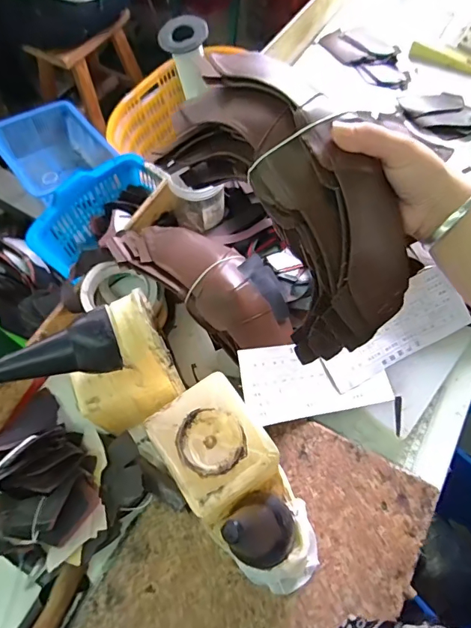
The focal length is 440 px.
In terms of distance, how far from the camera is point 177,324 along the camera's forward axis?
2.186 ft

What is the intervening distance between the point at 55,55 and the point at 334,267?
4.887ft

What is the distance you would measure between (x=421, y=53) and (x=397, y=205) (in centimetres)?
77.9

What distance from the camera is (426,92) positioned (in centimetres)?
88.9

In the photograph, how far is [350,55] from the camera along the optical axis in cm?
91.6

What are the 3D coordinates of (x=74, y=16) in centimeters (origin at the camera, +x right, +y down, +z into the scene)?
(-48.3, -89.2, 130.7)

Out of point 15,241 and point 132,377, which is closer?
point 132,377

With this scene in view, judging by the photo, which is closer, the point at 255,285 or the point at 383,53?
the point at 255,285

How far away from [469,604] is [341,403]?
0.760 metres

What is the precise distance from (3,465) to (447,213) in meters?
0.537

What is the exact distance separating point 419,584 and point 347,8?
1340 mm

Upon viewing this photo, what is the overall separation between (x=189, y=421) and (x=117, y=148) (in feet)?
3.973

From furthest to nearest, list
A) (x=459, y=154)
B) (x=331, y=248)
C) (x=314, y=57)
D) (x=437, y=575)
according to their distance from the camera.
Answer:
1. (x=437, y=575)
2. (x=314, y=57)
3. (x=459, y=154)
4. (x=331, y=248)

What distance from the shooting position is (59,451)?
1.690 feet

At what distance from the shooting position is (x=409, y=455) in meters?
0.580

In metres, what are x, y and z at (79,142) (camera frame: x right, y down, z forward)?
(-0.529, -0.581, 1.485)

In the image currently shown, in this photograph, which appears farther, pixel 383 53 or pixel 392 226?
pixel 383 53

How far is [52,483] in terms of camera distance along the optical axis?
48.5cm

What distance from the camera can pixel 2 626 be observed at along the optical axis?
1.658 feet

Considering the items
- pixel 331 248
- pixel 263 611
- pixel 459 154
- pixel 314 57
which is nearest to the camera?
pixel 331 248

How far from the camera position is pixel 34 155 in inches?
58.62

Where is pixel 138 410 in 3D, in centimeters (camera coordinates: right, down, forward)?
(-12.1, 12.1, 55.5)

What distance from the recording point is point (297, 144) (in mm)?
317
